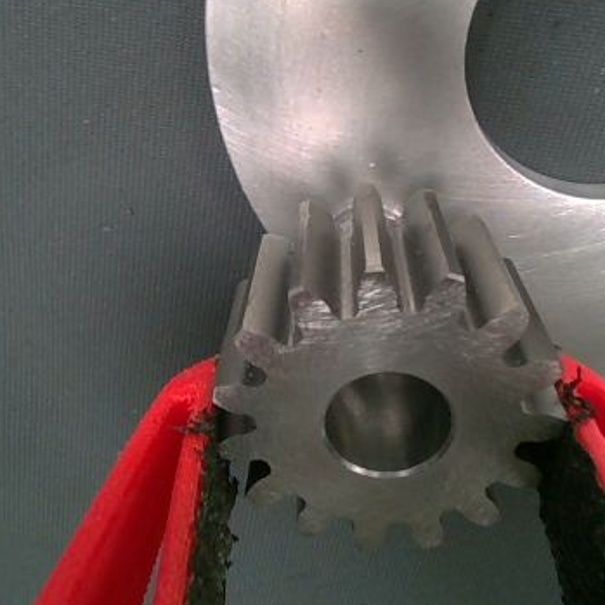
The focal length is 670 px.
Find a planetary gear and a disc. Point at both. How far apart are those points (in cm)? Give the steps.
Planetary gear: at (383, 389), depth ≈ 8.5 cm
Disc: at (347, 45), depth ≈ 10.8 cm
Gap across the image ≈ 5.0 cm
Depth gap = 10.8 − 8.5 = 2.3 cm
Total distance = √(gap across the image² + depth gap²) = √(5.0² + 2.3²) = 5.5 cm
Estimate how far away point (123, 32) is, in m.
0.12
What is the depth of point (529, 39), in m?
0.11
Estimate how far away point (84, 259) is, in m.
0.14
